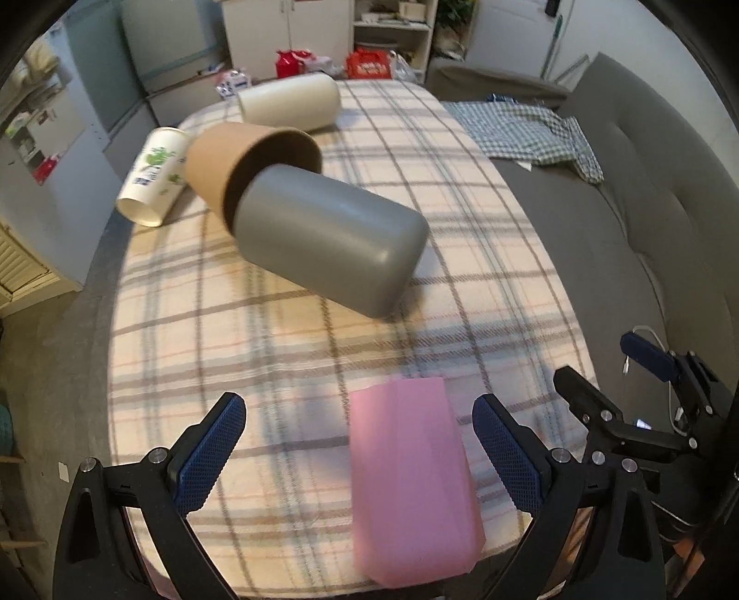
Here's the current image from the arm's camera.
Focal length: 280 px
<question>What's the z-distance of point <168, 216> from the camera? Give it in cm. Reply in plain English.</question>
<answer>Point <168, 216> sits 22.1 centimeters from the camera.</answer>
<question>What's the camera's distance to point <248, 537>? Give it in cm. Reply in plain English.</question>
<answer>From the viewpoint of this photo, point <248, 537> is 12.8 centimeters away.</answer>
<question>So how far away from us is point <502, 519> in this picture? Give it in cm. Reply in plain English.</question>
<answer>The estimated depth of point <502, 519> from the camera is 13.5 centimeters.</answer>
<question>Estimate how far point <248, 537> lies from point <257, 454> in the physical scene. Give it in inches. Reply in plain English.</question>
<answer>Point <248, 537> lies at a distance from point <257, 454> of about 2.3 inches.</answer>
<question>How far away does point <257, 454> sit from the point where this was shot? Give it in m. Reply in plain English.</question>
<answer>In this image, the depth of point <257, 454> is roughly 0.151 meters.</answer>
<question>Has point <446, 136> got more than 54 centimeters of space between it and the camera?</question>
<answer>No</answer>
